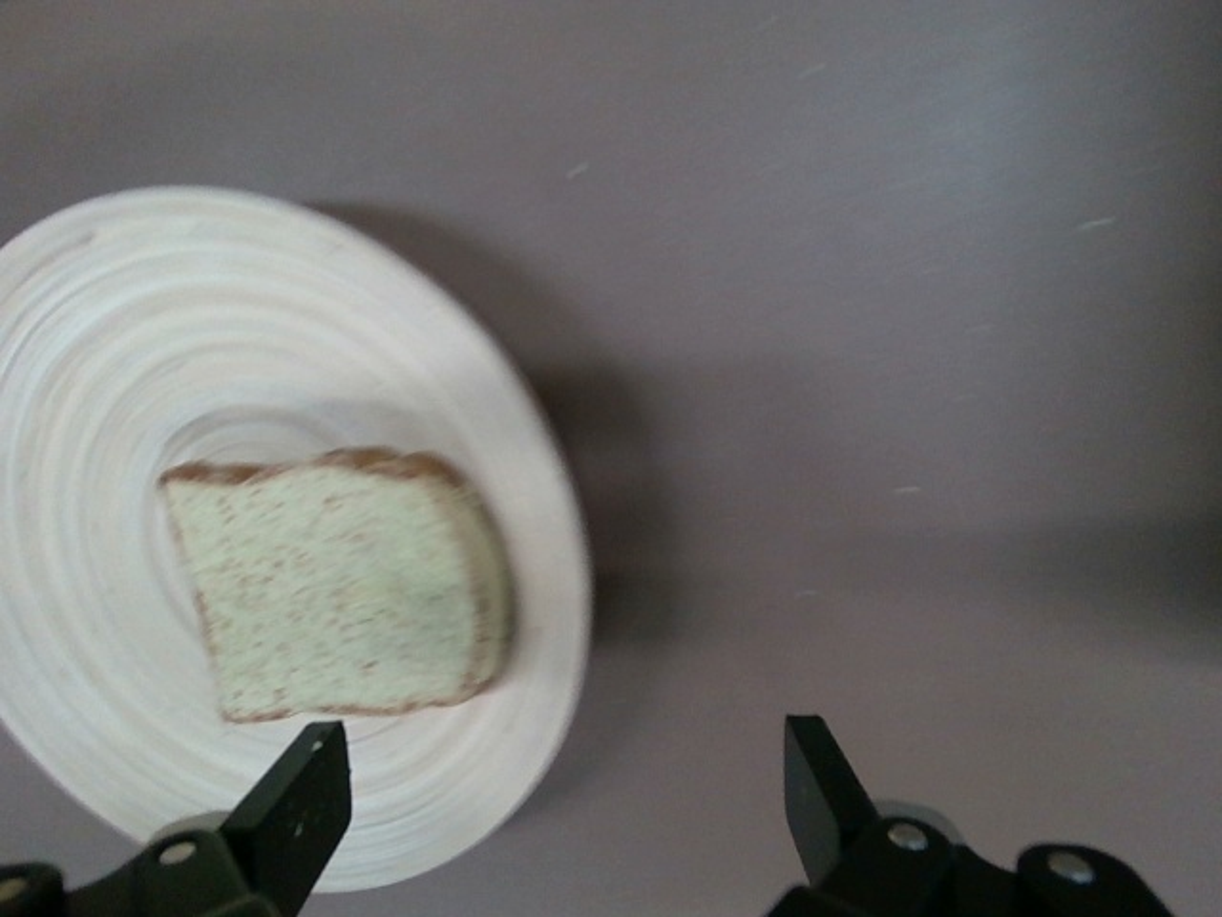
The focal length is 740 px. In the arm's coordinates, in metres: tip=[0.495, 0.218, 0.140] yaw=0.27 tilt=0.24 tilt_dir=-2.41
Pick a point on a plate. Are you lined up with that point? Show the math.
Plate: pixel (184, 323)
Spot straight below the gripper: (662, 530)
Error right in the picture ~ -0.191 m
Error up in the picture ~ 0.085 m
Picture right, in the arm's axes = (cos(yaw), sin(yaw)) = (cos(0.27), sin(0.27)) = (0.964, 0.267)
Picture up, in the arm's axes = (-sin(yaw), cos(yaw)) = (-0.267, 0.964)
Move = error right * picture right + error up * picture up = -0.191 * (0.964, 0.267) + 0.085 * (-0.267, 0.964) = (-0.207, 0.031) m
New position = tip + move = (0.495, 0.218) + (-0.207, 0.031) = (0.288, 0.249) m
Distance to move = sqrt((-0.207)**2 + 0.031**2) = 0.209 m
Lined up (within 0.02 m)? 0.209 >= 0.02, so no
